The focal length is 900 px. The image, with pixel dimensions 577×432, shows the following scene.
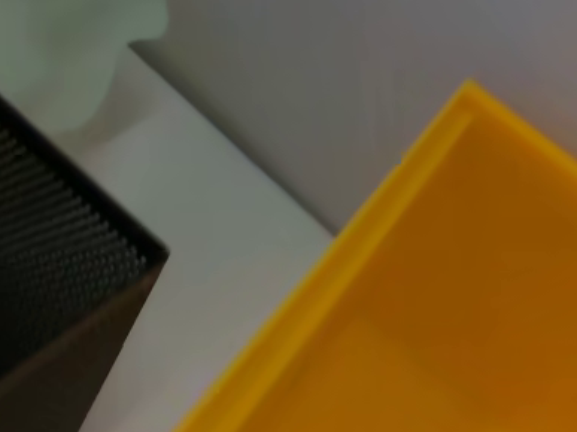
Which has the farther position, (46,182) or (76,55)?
(76,55)

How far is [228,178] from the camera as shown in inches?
16.05

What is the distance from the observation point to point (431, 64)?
346mm

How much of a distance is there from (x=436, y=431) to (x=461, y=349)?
34 millimetres

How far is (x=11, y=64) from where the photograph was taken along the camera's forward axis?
0.390 m

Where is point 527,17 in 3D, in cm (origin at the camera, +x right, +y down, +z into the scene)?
(8.3, -6.9, 31.4)

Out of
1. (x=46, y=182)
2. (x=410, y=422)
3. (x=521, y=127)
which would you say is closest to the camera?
(x=46, y=182)

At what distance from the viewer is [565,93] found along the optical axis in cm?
31.7

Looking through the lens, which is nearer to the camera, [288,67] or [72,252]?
[72,252]

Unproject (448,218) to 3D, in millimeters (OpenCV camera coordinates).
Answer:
(60, 1, 335)

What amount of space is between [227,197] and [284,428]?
113 millimetres

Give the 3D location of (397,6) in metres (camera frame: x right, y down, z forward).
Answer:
(0.042, -0.080, 0.346)

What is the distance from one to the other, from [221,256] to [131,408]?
8.3cm

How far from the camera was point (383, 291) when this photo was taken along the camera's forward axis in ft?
1.197

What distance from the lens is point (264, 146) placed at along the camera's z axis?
0.422m

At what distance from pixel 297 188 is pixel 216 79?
0.208 feet

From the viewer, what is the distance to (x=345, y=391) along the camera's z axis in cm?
35.3

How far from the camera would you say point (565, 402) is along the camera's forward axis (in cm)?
35.3

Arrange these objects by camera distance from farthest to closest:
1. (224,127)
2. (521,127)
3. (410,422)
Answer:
(224,127), (410,422), (521,127)

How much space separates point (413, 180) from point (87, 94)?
142 mm

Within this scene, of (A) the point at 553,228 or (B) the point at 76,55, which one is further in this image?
(B) the point at 76,55

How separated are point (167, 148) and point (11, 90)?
0.069m

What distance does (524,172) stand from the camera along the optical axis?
12.38 inches
